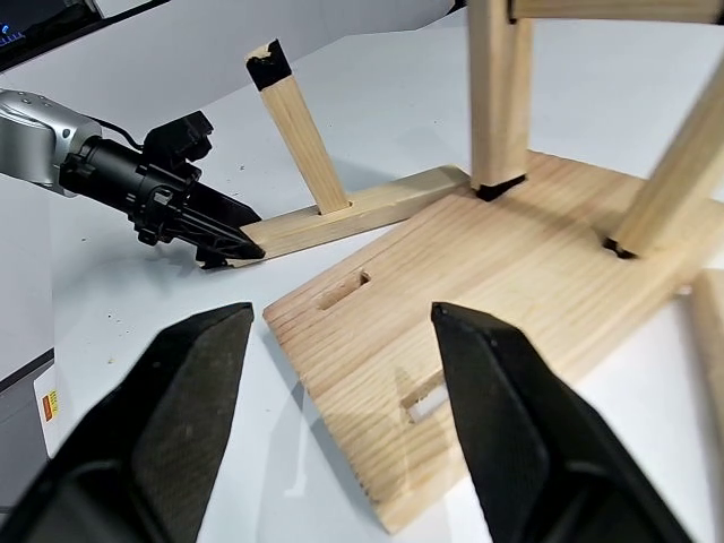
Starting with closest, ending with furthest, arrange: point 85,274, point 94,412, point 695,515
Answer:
1. point 94,412
2. point 695,515
3. point 85,274

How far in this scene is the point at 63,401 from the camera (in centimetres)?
24.7

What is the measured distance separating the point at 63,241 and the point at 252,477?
44.8 cm

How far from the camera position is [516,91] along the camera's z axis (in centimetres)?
19.2

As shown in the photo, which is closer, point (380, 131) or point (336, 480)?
point (336, 480)

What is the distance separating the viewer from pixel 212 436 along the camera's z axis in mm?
76

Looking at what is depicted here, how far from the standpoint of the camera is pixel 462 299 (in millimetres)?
179

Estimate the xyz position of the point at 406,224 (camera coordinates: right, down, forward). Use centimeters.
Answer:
(3.5, -4.6, 23.6)

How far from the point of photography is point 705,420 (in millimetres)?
130

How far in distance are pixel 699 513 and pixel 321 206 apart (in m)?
0.263

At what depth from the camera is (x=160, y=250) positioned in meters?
0.356

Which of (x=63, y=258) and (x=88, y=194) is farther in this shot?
(x=63, y=258)

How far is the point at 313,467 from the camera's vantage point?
0.165 metres

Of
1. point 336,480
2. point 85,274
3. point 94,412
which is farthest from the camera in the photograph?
point 85,274

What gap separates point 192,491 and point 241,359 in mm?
36

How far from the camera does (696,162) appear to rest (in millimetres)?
135

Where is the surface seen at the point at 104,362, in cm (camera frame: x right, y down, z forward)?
(-19.1, 5.4, 26.2)

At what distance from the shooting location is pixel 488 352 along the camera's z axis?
6.8 cm

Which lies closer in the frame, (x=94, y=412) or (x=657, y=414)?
(x=94, y=412)

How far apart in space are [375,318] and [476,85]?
0.144 metres

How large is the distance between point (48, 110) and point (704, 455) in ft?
1.346

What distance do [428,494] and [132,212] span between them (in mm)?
270

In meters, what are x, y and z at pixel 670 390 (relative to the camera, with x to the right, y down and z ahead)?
(0.130, 0.041, 0.141)
